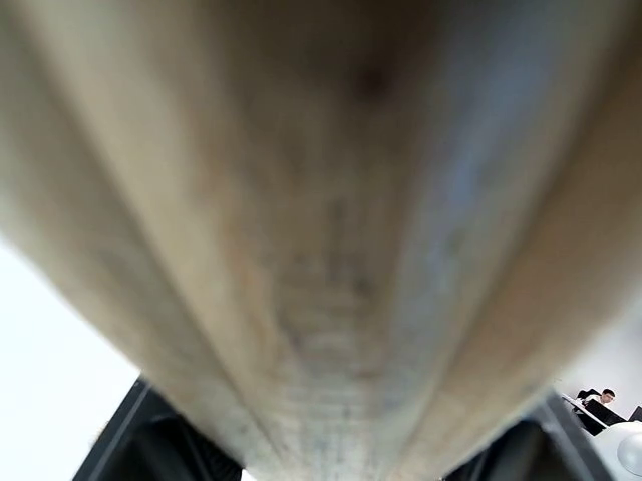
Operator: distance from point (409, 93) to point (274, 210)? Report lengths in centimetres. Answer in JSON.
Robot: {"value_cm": 2}
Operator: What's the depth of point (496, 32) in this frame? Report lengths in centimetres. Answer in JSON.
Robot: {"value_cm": 4}
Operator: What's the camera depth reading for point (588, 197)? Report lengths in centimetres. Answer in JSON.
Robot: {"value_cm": 4}
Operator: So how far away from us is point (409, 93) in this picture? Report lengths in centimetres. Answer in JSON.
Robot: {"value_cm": 4}
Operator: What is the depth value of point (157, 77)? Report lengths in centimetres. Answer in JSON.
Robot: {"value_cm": 4}
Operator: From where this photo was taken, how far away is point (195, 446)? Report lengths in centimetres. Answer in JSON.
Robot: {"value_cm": 6}
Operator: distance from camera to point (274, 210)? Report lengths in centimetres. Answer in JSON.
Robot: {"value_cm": 4}
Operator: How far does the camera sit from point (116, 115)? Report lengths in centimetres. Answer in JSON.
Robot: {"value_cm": 3}
